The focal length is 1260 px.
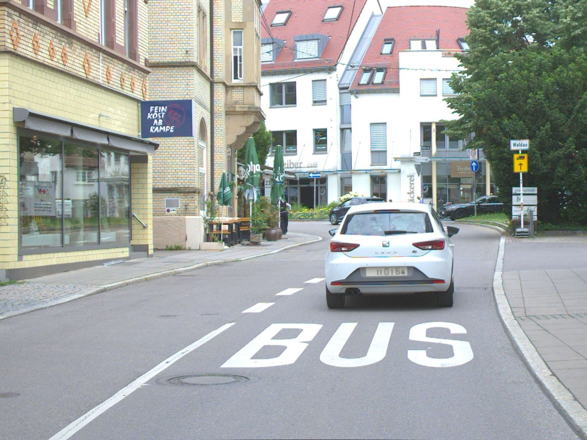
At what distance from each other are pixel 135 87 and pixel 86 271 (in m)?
6.18

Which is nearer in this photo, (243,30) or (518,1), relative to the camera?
(243,30)

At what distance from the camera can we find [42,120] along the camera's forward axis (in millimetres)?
22649

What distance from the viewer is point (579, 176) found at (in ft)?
135

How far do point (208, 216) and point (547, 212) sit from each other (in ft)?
37.7

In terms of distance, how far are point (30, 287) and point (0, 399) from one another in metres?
11.7

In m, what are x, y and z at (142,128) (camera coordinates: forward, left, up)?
(30.27, 3.62, 2.18)

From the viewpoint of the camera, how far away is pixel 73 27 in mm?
25151

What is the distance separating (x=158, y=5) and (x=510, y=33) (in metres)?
23.4

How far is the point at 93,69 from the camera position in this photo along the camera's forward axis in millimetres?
26579

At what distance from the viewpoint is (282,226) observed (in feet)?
146

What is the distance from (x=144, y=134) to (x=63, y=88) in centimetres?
626

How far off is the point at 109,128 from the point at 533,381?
1818cm

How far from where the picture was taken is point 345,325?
15.2 m

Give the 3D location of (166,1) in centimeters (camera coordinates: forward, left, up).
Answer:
(3808, 385, 657)

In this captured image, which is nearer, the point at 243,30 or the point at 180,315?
the point at 180,315

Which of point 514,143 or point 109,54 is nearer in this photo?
point 109,54

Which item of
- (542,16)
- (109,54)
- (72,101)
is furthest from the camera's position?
(542,16)

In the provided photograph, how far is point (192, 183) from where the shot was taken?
38.1m

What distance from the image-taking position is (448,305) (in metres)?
16.3

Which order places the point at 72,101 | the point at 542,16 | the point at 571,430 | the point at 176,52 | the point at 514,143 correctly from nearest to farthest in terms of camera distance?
the point at 571,430 < the point at 72,101 < the point at 176,52 < the point at 514,143 < the point at 542,16

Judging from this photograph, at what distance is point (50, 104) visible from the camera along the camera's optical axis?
77.6ft

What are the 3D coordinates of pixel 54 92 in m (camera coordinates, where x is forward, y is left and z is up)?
(23.90, 4.53, 2.40)
